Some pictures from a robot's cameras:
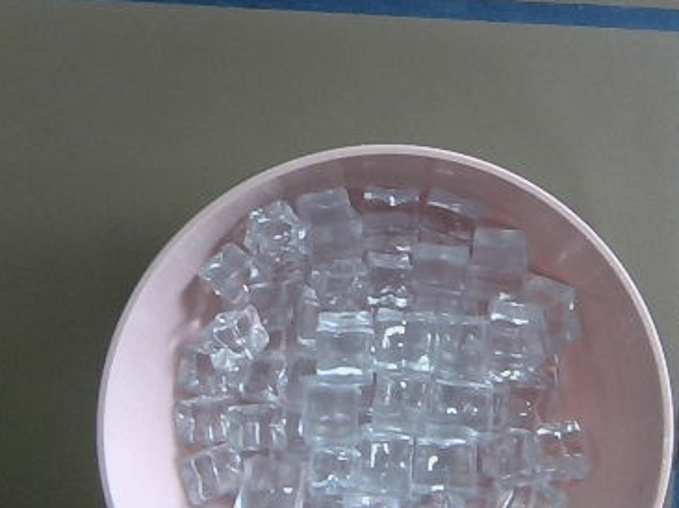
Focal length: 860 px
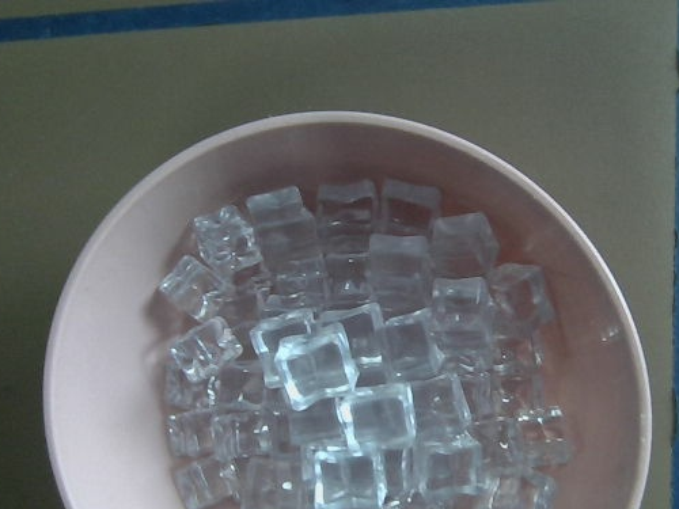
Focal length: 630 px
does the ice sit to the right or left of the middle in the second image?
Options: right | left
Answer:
right
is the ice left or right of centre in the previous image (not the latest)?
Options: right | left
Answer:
left
